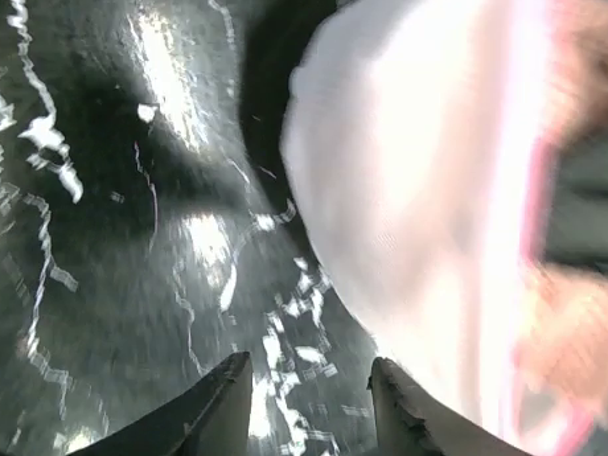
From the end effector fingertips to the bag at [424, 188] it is 61 millimeters.
